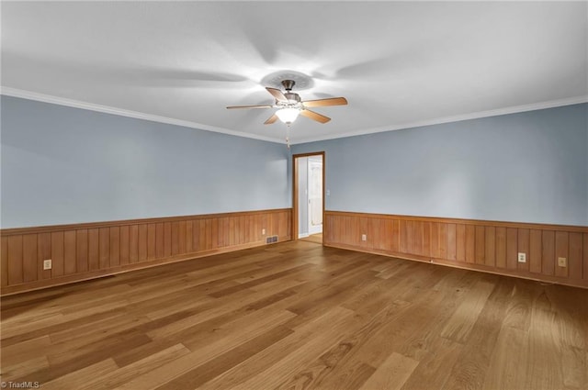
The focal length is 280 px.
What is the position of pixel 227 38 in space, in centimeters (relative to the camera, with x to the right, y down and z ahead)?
(-50, -118, 208)

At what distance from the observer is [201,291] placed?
10.8 feet

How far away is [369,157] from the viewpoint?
5.32 metres

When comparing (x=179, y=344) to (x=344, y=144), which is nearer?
(x=179, y=344)

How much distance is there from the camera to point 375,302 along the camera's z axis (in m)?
2.99

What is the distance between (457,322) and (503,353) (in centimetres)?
49

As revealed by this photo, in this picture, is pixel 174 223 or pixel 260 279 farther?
pixel 174 223

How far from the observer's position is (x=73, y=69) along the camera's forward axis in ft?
8.59

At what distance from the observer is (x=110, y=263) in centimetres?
397

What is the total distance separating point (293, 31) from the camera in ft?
6.59

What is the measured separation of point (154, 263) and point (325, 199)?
3.47 m

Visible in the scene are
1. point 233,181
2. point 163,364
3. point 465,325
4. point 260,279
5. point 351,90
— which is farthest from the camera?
point 233,181

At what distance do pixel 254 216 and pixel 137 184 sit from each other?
93.2 inches

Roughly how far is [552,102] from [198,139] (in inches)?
204

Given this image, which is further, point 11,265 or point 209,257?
point 209,257

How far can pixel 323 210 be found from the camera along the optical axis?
19.9 feet

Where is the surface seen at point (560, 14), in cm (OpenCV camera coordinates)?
(174, -118, 180)

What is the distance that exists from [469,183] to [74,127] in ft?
18.5

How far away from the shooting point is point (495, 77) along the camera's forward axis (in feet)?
9.16

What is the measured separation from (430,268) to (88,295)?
4.63 m

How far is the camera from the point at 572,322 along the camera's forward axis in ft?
8.31

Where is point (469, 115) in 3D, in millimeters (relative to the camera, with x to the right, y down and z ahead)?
(2642, -1200, 4148)

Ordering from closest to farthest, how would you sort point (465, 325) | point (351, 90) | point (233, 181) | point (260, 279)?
point (465, 325)
point (351, 90)
point (260, 279)
point (233, 181)
